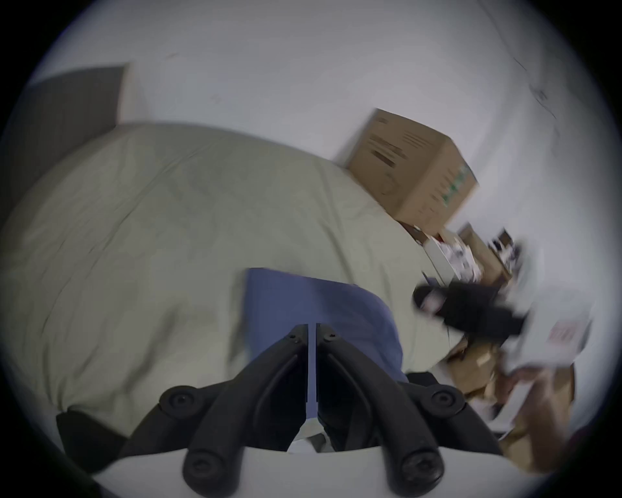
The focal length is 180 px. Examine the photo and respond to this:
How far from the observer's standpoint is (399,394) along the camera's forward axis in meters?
0.046

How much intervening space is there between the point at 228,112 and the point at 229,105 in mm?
42

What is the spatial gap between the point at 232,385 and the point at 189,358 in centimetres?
14.8

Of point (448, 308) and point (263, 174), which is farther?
point (263, 174)

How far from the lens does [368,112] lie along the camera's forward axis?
0.935 metres

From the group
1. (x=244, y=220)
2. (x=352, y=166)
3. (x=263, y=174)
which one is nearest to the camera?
(x=244, y=220)

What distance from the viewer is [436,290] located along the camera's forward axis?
0.508 feet

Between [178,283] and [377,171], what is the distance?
1070mm

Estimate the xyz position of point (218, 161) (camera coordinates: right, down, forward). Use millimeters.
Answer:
(-269, -254, 452)

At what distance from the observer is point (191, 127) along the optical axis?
0.582 m

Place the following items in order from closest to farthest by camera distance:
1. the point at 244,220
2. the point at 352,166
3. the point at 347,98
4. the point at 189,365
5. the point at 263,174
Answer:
the point at 189,365 → the point at 244,220 → the point at 263,174 → the point at 347,98 → the point at 352,166

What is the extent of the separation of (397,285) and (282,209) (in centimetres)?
34.4

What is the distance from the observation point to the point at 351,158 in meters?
1.173

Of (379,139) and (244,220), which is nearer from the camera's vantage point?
(244,220)

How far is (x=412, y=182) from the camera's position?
2.487ft

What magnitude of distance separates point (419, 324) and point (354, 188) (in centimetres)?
70.2

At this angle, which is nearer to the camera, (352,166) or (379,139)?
(379,139)

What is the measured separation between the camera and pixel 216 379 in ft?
0.468

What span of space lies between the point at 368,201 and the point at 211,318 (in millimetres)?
808

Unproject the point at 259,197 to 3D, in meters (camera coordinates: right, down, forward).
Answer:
(-0.121, -0.124, 0.415)

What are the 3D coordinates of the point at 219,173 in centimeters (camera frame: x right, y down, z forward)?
(-23.5, -19.5, 41.0)

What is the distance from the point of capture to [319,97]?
81.3 cm

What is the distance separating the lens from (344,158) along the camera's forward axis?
1170mm
